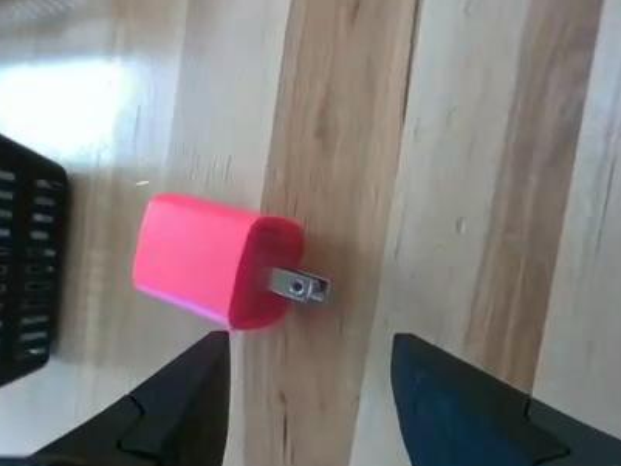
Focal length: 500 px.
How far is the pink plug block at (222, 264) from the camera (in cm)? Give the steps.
Physical size ≈ 5.7 cm
Opposite edges: (138, 245), (325, 289)
Size in pixels = √((325 - 138)² + (289 - 245)²) = 192 px
Depth = focal length · physical size / size in pixels = 500 · 5.7 / 192 = 14.8 cm
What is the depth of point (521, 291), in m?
0.129
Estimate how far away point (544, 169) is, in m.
0.127
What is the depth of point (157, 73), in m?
0.193
